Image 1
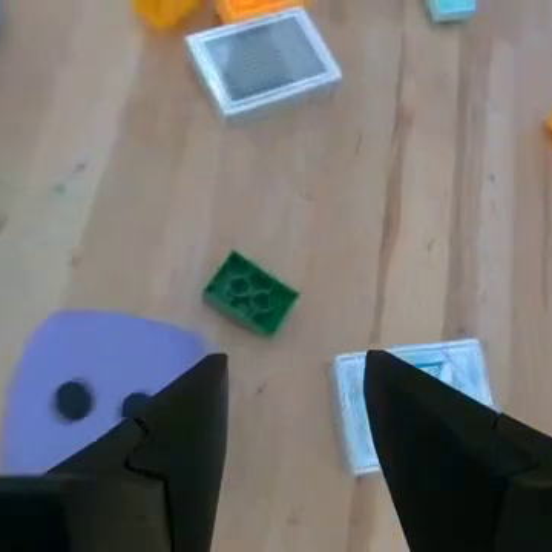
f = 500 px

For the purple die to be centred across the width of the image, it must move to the right.
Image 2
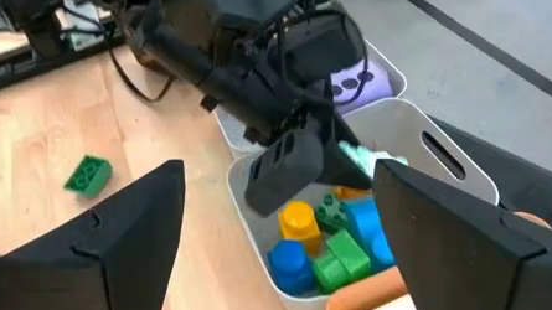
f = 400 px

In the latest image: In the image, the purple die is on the right.
